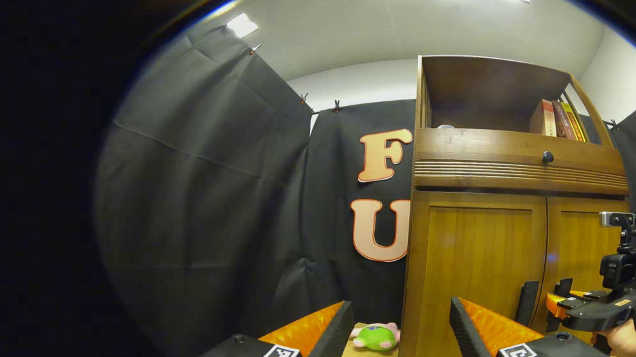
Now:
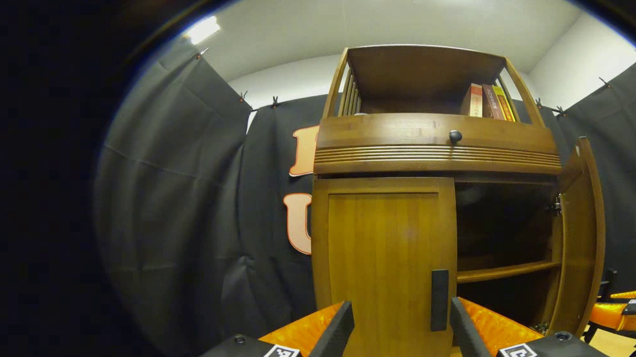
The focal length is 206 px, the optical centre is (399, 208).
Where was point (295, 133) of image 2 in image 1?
[362, 139]
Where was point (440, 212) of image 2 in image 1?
[533, 229]
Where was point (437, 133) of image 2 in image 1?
[529, 152]
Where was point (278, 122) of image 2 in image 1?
[342, 127]
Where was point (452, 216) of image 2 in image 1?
[542, 233]
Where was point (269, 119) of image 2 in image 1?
[333, 123]
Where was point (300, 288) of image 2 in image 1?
[357, 293]
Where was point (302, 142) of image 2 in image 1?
[370, 148]
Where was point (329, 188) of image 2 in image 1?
[431, 201]
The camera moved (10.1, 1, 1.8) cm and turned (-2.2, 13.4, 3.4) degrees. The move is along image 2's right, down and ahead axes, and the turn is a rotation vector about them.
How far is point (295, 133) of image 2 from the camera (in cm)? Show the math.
Same point in image 1: (362, 139)
Lens distortion: too large to triangulate
Estimated depth ≈ 97.1 cm
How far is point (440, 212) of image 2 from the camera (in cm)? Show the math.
Same point in image 1: (533, 229)
Lens distortion: too large to triangulate
Estimated depth ≈ 37.9 cm
